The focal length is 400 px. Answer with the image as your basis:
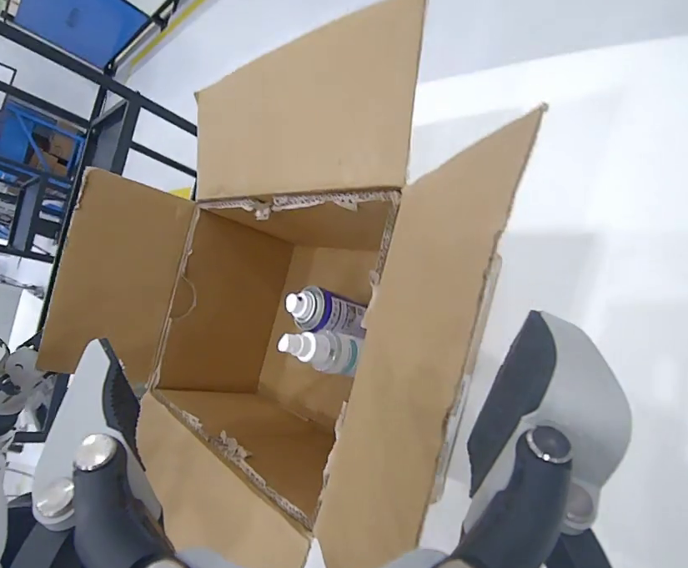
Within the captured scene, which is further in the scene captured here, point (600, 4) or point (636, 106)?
point (600, 4)

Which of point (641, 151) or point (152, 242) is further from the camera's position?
point (152, 242)

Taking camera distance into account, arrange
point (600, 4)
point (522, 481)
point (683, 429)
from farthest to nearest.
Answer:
point (600, 4), point (683, 429), point (522, 481)

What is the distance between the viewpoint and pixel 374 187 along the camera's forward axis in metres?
0.276

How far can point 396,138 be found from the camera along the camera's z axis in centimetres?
26.2

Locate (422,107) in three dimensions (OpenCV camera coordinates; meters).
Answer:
(0.089, -0.202, 0.472)

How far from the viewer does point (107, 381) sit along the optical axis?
9.4 cm

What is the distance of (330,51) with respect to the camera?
304mm

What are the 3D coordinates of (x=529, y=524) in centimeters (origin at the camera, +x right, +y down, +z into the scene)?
(3.0, 3.9, 6.4)

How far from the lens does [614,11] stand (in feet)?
3.144

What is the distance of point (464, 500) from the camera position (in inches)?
13.63

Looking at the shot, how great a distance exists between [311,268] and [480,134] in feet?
0.843

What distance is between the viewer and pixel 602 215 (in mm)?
318

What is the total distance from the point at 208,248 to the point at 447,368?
1.271 ft

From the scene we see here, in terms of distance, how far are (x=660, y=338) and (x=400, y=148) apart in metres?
0.222

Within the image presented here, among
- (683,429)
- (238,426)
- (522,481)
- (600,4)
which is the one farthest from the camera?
(600,4)

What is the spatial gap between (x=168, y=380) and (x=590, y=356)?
480 millimetres

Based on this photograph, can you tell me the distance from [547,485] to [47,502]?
0.091m

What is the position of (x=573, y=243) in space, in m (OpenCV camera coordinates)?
(0.185, -0.031, 0.330)

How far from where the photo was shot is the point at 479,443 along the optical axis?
0.292ft

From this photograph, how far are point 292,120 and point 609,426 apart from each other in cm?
32.2

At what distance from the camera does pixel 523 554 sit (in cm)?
6.2

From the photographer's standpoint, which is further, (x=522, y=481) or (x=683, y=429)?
(x=683, y=429)
